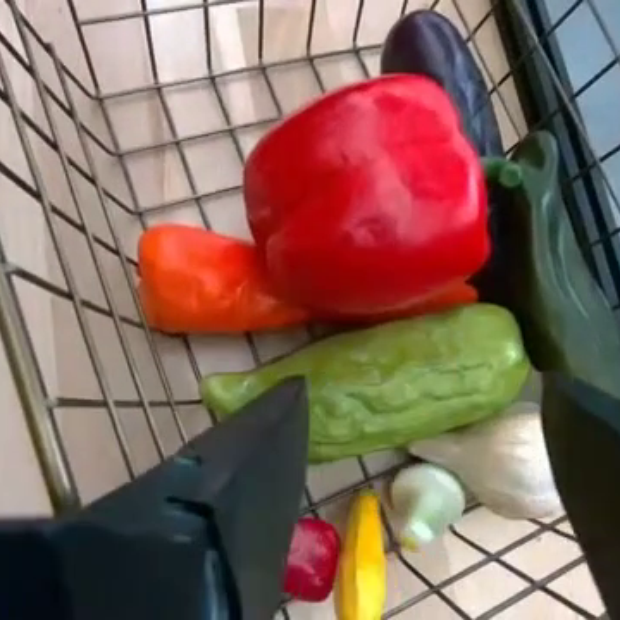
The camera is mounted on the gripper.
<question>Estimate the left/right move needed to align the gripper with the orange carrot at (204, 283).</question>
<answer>My estimate is 7.1 centimetres left.</answer>
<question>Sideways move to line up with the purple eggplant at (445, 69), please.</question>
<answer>Something like 2.2 centimetres right.</answer>
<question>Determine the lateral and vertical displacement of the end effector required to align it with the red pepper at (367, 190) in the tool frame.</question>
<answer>To line the gripper up with the red pepper at (367, 190) in its own frame, it should move 1.0 centimetres left and 2.9 centimetres up.</answer>
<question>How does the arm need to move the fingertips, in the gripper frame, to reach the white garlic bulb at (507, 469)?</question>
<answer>Shift 4.5 centimetres right, 8.2 centimetres down and 9.0 centimetres forward.</answer>
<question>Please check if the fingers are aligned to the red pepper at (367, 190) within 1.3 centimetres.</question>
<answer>No</answer>
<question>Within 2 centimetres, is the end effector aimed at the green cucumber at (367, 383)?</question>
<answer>No</answer>
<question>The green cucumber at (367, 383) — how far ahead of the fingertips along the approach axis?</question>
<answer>Still 8.8 centimetres.</answer>
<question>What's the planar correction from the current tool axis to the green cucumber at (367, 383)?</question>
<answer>In the gripper's own frame, pointing the fingers straight at the green cucumber at (367, 383) calls for a shift of 1.0 centimetres left and 4.2 centimetres down.</answer>
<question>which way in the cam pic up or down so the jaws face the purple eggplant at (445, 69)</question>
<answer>Camera frame says up.</answer>
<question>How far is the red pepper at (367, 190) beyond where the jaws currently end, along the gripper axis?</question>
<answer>About 8.0 centimetres, forward only.</answer>
